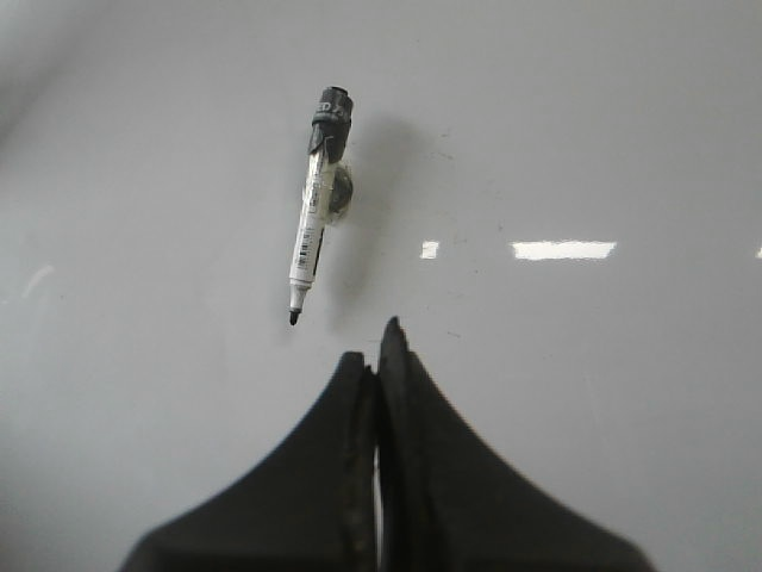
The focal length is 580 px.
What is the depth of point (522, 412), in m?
0.342
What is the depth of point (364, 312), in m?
0.351
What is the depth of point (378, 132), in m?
0.360
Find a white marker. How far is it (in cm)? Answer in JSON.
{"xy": [316, 215], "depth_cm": 33.1}
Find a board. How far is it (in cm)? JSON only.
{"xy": [595, 143], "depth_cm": 35.5}
